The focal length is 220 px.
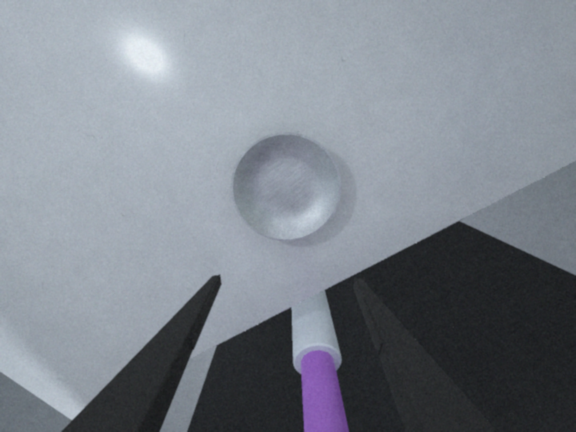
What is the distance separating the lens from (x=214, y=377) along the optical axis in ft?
2.712

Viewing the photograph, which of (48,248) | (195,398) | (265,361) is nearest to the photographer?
(48,248)

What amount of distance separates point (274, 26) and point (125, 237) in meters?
0.363

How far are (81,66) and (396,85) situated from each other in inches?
15.49

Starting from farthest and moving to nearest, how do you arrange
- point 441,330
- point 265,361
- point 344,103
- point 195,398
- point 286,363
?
point 195,398, point 265,361, point 286,363, point 441,330, point 344,103

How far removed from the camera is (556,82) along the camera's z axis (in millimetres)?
279

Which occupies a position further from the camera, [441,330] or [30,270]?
[441,330]

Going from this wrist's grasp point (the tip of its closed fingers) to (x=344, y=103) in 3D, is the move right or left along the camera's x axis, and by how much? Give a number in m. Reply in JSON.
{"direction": "right", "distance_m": 0.074}

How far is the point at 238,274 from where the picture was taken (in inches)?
14.55

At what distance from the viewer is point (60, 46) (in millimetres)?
266

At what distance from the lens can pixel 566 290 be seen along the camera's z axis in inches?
18.20

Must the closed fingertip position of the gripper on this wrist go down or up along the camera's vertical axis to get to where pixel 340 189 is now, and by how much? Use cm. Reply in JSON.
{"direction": "up", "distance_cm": 7.2}

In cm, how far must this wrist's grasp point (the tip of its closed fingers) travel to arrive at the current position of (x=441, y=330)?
60.1

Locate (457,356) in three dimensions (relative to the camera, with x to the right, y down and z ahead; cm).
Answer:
(36.2, 30.0, 47.2)

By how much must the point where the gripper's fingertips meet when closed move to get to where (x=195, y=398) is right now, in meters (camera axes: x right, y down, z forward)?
(-0.667, 1.278, 1.470)

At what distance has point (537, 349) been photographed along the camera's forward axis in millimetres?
414

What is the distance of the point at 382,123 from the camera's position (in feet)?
0.966

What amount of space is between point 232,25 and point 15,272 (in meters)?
0.513

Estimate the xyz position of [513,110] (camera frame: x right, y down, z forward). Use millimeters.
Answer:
(295, -139, 290)

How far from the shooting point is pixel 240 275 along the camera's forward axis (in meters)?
0.370

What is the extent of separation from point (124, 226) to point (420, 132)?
1.486ft

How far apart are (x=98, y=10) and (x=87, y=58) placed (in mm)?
54

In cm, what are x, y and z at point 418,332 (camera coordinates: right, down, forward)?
(32.8, 29.4, 55.7)

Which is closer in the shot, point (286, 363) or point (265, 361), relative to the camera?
point (286, 363)

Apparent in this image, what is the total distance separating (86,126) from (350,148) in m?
0.358

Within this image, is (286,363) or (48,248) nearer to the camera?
(48,248)

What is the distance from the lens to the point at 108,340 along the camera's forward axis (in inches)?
16.35
